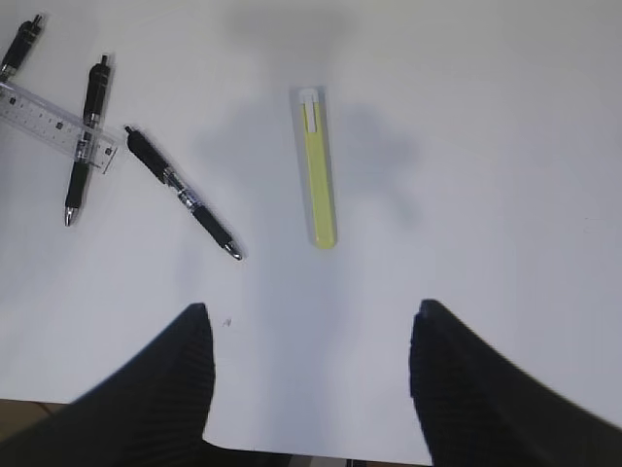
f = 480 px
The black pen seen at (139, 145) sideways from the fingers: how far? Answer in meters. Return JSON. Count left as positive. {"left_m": 0.134}
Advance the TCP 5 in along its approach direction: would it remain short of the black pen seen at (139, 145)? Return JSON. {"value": true}
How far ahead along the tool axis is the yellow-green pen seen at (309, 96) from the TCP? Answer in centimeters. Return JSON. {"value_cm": 28.3}
